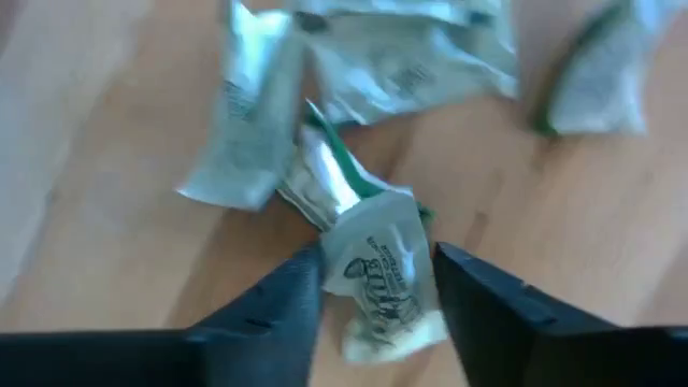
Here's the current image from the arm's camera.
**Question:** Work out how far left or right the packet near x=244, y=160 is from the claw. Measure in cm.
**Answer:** left: 4.1

